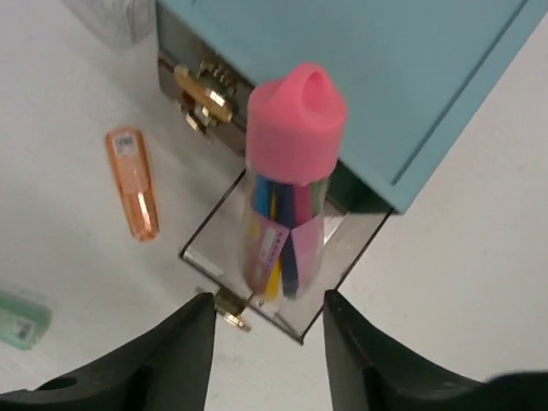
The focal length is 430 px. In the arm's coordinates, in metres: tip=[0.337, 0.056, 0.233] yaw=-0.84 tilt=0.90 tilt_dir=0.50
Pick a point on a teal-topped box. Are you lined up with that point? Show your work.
Teal-topped box: at (415, 52)
Spot straight below the gripper: (208, 269)
Gap right in the picture ≈ 0.097 m
Gap up in the picture ≈ 0.122 m
Picture right, in the arm's axes = (cos(yaw), sin(yaw)) = (cos(-0.84), sin(-0.84)) = (0.667, -0.745)
Picture up, in the arm's axes = (-sin(yaw), cos(yaw)) = (0.745, 0.667)
Move = gap right × picture right + gap up × picture up = 0.097 × (0.667, -0.745) + 0.122 × (0.745, 0.667) = (0.156, 0.009) m
Goal = tip + move = (0.337, 0.056) + (0.156, 0.009) = (0.493, 0.065) m
Distance to move = √(0.156² + 0.009²) = 0.156 m
Lined up (within 0.02 m)? 0.156 ≥ 0.02, so no
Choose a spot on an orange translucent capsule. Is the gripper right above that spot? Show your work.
Orange translucent capsule: at (125, 144)
Spot straight below the gripper: (208, 269)
Gap right in the picture ≈ -0.061 m
Gap up in the picture ≈ 0.095 m
Picture right, in the arm's axes = (cos(yaw), sin(yaw)) = (cos(-0.84), sin(-0.84)) = (0.667, -0.745)
Picture up, in the arm's axes = (-sin(yaw), cos(yaw)) = (0.745, 0.667)
Move = gap right × picture right + gap up × picture up = -0.061 × (0.667, -0.745) + 0.095 × (0.745, 0.667) = (0.030, 0.109) m
Goal = tip + move = (0.337, 0.056) + (0.030, 0.109) = (0.367, 0.165) m
Distance to move = √(0.030² + 0.109²) = 0.113 m
Lined up (within 0.02 m)? 0.113 ≥ 0.02, so no
